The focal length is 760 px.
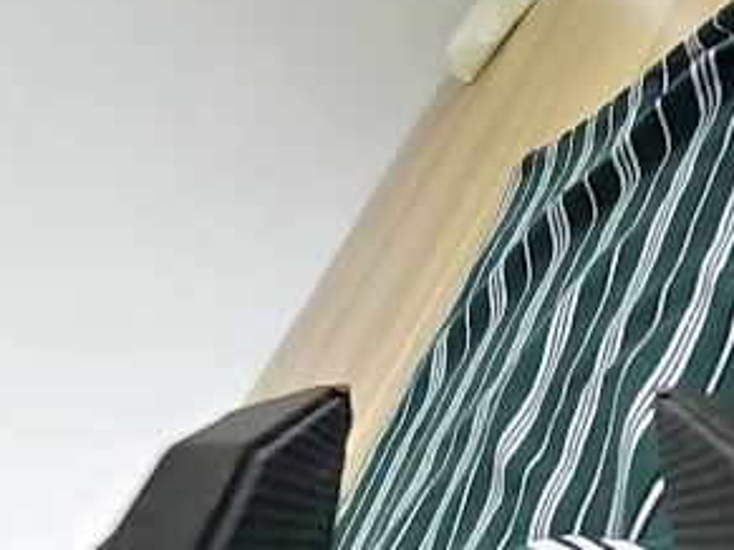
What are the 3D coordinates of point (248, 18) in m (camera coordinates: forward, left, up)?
(0.842, 0.119, 0.266)

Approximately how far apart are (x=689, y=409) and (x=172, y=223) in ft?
2.365

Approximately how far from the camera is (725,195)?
0.244 metres

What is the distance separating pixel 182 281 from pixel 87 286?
0.263 feet

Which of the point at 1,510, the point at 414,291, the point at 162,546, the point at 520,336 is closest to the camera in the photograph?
the point at 162,546

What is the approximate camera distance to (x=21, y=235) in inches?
28.39

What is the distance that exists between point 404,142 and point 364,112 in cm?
5.4

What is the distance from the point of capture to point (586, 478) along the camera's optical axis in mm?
223

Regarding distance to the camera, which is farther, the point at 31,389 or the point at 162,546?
the point at 31,389

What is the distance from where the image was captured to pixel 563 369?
0.283 m

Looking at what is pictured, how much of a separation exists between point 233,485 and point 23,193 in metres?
0.721

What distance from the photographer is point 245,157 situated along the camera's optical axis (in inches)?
31.88

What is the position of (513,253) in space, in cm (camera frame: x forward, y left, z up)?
(39.1, -7.6, 1.1)

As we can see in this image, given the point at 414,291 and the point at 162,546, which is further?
the point at 414,291

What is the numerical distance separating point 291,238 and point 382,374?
0.353 meters

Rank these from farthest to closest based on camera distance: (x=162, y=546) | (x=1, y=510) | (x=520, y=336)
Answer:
(x=1, y=510) > (x=520, y=336) > (x=162, y=546)

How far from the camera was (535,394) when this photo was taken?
290 mm

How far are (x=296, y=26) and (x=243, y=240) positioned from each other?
0.812 feet

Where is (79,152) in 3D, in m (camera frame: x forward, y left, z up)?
(0.755, 0.257, 0.110)

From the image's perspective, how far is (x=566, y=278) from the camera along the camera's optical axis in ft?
1.093

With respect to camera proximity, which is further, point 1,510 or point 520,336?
point 1,510

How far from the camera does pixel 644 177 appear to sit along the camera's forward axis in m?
0.315

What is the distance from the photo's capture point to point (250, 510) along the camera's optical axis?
7.2cm
